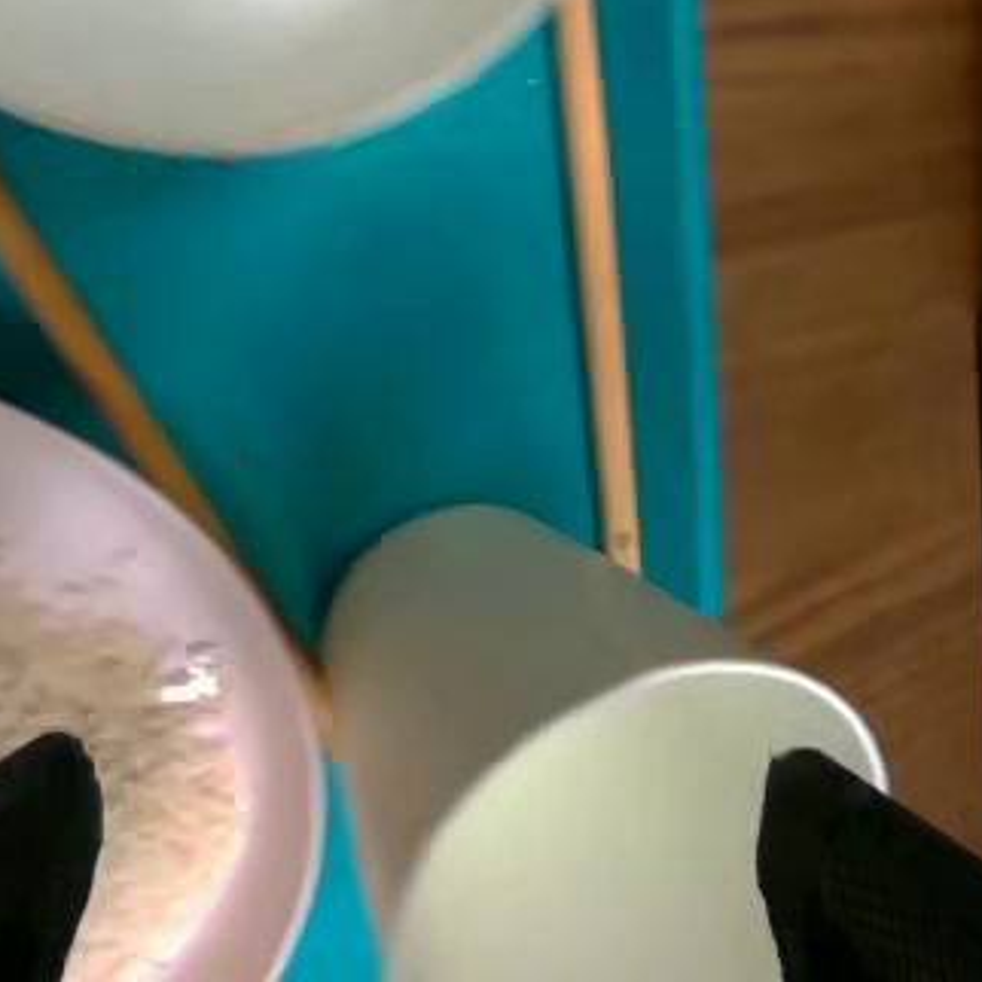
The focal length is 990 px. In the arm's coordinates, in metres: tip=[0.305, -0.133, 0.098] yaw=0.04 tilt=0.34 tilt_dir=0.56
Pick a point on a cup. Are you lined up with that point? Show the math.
Cup: at (568, 724)
Where the gripper would land: (270, 467)
Gap right in the image ~ 0.025 m
Gap up in the image ~ -0.010 m
Image right, in the arm's axes = (cos(yaw), sin(yaw)) = (cos(0.04), sin(0.04)) = (0.999, 0.040)
Image up, in the arm's axes = (-sin(yaw), cos(yaw)) = (-0.040, 0.999)
Move = gap right * image right + gap up * image up = 0.025 * (0.999, 0.040) + (-0.010) * (-0.040, 0.999) = (0.025, -0.009) m
Goal = tip + move = (0.305, -0.133) + (0.025, -0.009) = (0.330, -0.142) m
Length of the move = sqrt(0.025**2 + (-0.009)**2) = 0.027 m
Lined up (within 0.02 m)? 0.027 >= 0.02, so no
